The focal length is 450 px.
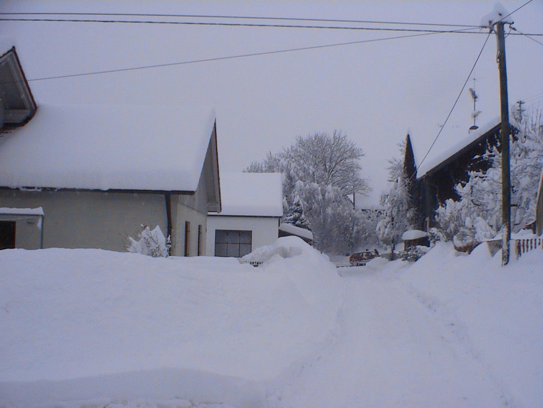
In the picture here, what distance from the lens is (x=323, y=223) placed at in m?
42.3

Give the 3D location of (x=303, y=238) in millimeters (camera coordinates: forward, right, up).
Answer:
(36344, 2569, -2785)

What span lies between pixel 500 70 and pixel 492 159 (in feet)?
35.5

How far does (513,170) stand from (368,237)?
26.9 meters

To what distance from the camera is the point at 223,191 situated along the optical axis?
2798cm

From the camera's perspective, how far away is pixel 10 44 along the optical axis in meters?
14.2

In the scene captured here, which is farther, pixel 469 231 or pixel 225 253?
pixel 225 253

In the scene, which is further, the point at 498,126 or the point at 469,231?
the point at 498,126

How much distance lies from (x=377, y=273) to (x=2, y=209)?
20990 mm

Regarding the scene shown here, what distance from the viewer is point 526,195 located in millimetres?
18266

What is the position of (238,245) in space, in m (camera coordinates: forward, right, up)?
(25.77, -1.88, -2.40)

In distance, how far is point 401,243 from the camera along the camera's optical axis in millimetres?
41781

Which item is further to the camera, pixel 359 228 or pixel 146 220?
pixel 359 228

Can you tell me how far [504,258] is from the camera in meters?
11.3

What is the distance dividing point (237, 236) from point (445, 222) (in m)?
11.3

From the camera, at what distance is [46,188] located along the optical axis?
13141 mm

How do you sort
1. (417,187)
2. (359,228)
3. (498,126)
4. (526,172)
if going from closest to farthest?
1. (526,172)
2. (498,126)
3. (417,187)
4. (359,228)

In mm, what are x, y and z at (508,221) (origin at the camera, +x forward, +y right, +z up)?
(11336, 6013, -438)

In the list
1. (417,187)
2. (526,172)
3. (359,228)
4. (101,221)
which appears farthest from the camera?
(359,228)

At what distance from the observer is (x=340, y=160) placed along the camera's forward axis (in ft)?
160

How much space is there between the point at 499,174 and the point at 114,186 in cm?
1549

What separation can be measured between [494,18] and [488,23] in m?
0.18

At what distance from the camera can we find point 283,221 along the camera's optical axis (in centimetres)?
4050
